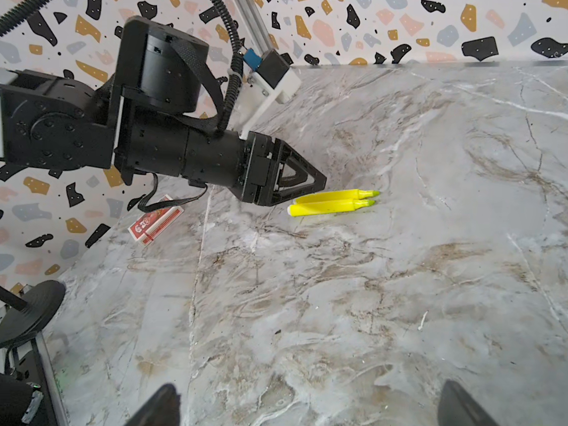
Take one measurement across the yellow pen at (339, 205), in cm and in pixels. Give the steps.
Physical span ≈ 12.0 cm
Edges: (287, 211), (375, 202)
Span in the image = √((375 - 287)² + (211 - 202)²) = 88 px
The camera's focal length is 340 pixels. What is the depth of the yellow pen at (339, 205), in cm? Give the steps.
Distance = focal length × physical span / span in the image = 340 × 12.0 / 88 = 46.4 cm
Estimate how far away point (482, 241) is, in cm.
34.0
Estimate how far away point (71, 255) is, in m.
0.709
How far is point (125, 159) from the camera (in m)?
0.309
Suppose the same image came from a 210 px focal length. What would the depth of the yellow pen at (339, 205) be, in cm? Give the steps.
Distance = focal length × physical span / span in the image = 210 × 12.0 / 88 = 28.6 cm
